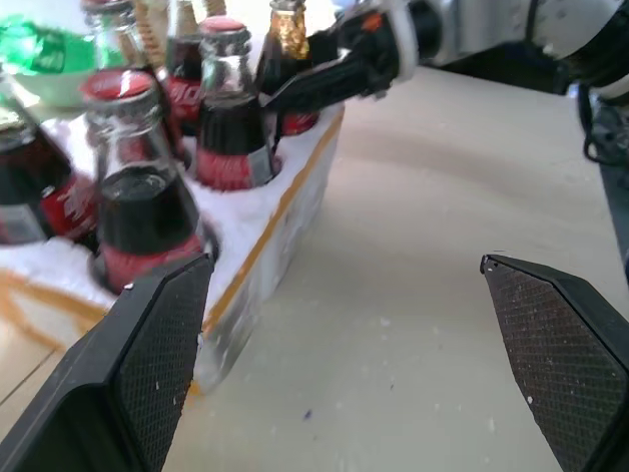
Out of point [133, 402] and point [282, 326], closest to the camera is point [133, 402].
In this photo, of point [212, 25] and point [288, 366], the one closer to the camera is point [212, 25].
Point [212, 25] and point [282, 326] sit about 19.8 cm from each other.
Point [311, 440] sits 23.3 cm from the camera.
